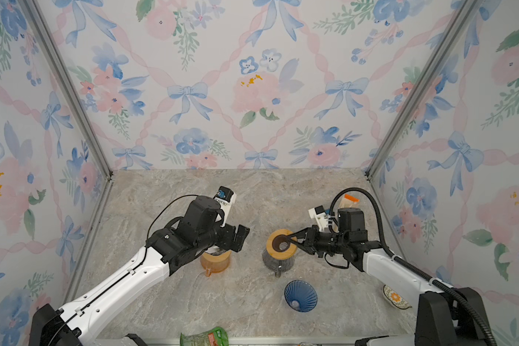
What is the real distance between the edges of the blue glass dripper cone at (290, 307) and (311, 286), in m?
0.099
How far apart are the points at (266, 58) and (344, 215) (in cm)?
56.2
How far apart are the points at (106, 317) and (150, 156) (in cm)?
86.2
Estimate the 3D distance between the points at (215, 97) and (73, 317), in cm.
82.2
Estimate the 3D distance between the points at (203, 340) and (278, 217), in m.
0.525
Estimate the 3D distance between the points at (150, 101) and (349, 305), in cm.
97.1
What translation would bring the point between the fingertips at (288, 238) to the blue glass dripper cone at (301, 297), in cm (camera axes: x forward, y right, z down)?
-1.6, 3.6, 17.8
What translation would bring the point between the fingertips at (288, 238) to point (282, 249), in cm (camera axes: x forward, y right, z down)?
-0.7, -2.0, 3.2
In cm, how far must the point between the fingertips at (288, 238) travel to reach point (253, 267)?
17.2
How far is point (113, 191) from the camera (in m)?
1.172
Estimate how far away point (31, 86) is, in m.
0.785
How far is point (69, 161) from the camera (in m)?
0.977
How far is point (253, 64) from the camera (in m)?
0.913
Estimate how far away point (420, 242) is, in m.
0.963
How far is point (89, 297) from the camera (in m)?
0.442
